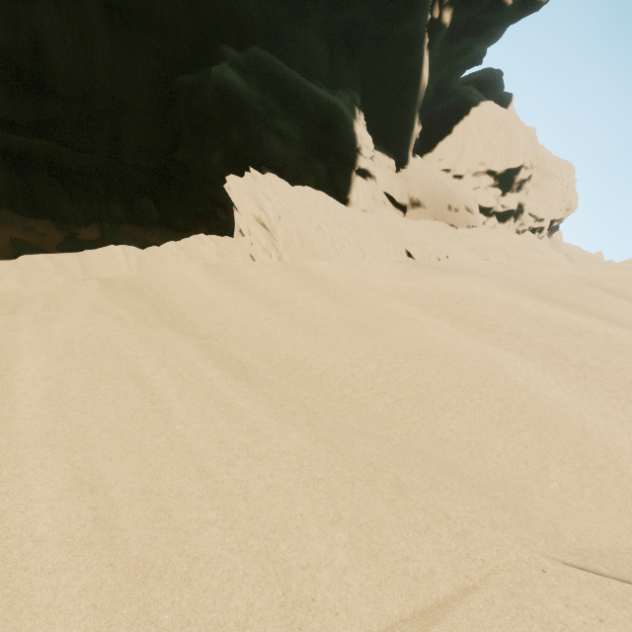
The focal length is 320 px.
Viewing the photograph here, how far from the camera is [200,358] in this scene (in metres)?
2.33

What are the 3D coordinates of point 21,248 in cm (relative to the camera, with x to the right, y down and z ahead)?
(-1554, -357, 1666)

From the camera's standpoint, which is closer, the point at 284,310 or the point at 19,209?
the point at 284,310

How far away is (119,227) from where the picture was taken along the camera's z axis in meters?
20.4

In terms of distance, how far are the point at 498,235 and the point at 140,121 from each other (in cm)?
2638

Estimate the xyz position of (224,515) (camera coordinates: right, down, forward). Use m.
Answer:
(-0.38, 0.83, 1.32)

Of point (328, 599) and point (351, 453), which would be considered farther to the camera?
point (351, 453)

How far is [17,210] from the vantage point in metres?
17.0

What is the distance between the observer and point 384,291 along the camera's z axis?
3131 millimetres

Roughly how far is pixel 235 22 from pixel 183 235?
13.8m

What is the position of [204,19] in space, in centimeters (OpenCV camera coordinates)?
(-651, -1739, 1852)

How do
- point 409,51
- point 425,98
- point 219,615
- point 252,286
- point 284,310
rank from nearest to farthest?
point 219,615 → point 284,310 → point 252,286 → point 409,51 → point 425,98

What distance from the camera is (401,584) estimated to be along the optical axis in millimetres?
1146

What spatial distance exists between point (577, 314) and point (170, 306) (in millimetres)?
3571

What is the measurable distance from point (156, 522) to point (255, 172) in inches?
576

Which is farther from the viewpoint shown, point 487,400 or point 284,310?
point 284,310

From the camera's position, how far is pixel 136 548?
47.9 inches

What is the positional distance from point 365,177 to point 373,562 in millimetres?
32185

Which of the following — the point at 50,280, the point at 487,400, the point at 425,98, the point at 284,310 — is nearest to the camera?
the point at 487,400

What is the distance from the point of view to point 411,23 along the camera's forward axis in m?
28.7

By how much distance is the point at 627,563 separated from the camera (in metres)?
1.28

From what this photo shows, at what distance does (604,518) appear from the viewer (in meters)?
1.56

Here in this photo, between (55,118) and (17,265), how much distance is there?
10116 mm
